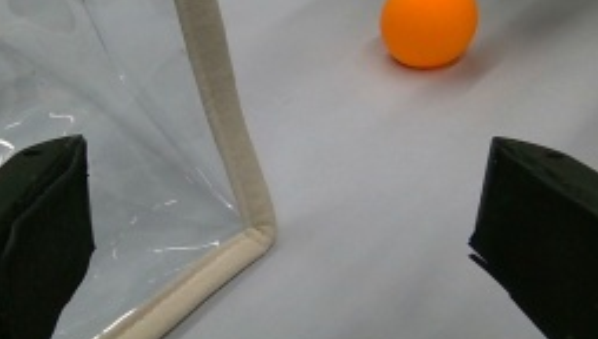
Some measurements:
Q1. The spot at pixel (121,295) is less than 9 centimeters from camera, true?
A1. no

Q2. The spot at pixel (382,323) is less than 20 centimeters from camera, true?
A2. yes

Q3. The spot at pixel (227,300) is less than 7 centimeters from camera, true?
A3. no

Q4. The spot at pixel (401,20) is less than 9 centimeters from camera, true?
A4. no

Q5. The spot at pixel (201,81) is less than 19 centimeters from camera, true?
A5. yes

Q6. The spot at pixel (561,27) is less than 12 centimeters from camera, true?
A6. no

